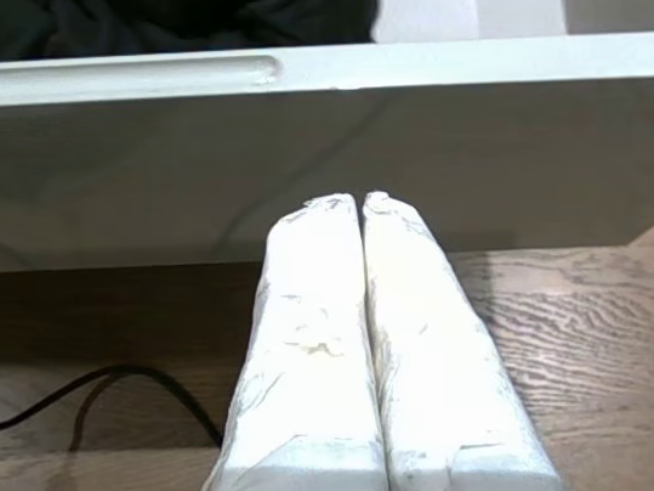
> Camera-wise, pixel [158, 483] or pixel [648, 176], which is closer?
Pixel [648, 176]
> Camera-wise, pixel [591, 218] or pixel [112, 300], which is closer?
Pixel [591, 218]
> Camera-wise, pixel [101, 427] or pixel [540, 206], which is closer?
Pixel [540, 206]
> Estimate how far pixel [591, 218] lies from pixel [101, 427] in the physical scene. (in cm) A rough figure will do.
57 cm
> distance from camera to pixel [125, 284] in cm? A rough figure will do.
85 cm
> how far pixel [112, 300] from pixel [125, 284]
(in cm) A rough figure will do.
2 cm
